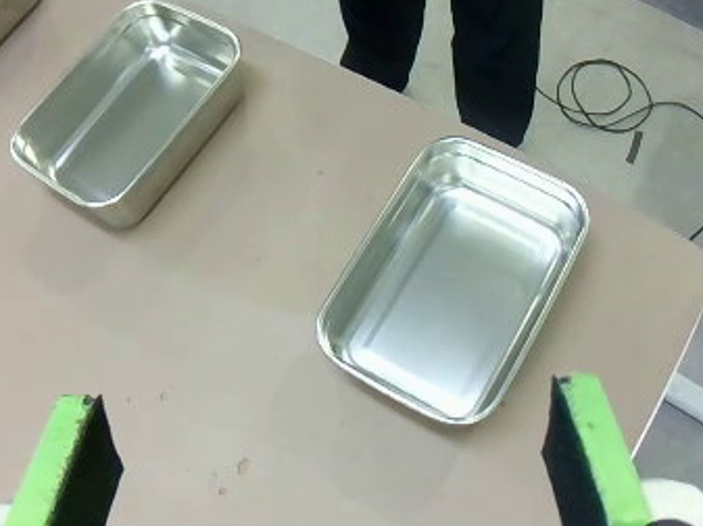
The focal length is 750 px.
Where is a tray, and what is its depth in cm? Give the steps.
Location: (439, 305)
Edge pixels: (391, 394), (514, 162)
Size in the image = √((514 − 391)² + (394 − 162)²) = 263 px
Actual size ≈ 18.1 cm
Distance from the camera = focal length × actual size ÷ size in the image = 750 × 18.1 ÷ 263 = 51.6 cm
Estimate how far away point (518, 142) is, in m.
1.46
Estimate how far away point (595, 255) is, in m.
0.52
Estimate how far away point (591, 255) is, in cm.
52.4
